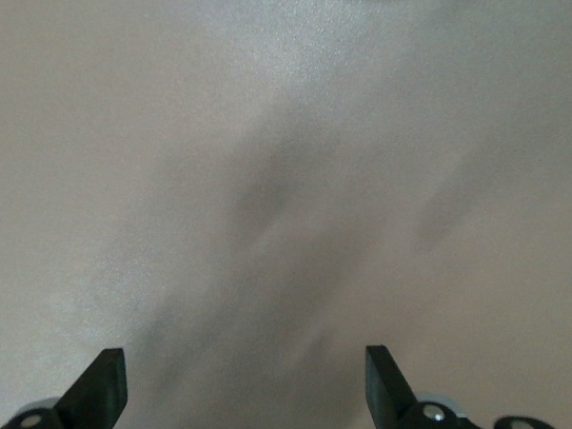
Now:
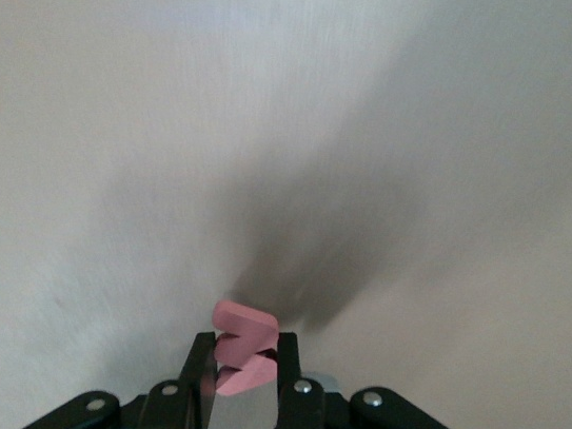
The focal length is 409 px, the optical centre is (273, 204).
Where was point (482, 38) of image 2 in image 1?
[404, 200]
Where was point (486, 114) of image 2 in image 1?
[408, 256]
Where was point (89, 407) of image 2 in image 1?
on the gripper
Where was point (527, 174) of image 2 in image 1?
[442, 301]
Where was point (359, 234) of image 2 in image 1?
[308, 343]
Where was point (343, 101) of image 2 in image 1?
[294, 246]
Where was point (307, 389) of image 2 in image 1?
on the gripper
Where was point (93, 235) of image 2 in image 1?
[103, 338]
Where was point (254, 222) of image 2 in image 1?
[226, 333]
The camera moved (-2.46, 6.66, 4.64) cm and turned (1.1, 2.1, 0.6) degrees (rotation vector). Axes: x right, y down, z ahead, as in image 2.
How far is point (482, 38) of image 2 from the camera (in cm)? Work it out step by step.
Match in image 1: (404, 200)
Lens distortion: small
With the camera's turn undone = (404, 200) rotated by (-1.1, -2.1, -0.6) degrees = (388, 207)
Shift in y = 207 - 38 = 169 px
Pixels from centre = 207 - 204 = 3 px
Depth = (focal length · move down - pixels from centre · move ahead) / shift = (409 · 6.66 - 3 · 4.64) / 169 = (2723.94 - 13.92) / 169 = 2710.02 / 169 = 16.0 cm
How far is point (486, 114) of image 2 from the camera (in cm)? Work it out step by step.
Match in image 1: (408, 256)
Lens distortion: small
With the camera's turn undone = (408, 256) rotated by (-1.1, -2.1, -0.6) degrees = (392, 262)
Shift in y = 262 - 114 = 148 px
Pixels from centre = 262 - 204 = 58 px
Depth = (focal length · move down - pixels from centre · move ahead) / shift = (409 · 6.66 - 58 · 4.64) / 148 = (2723.94 - 269.12) / 148 = 2454.82 / 148 = 16.6 cm
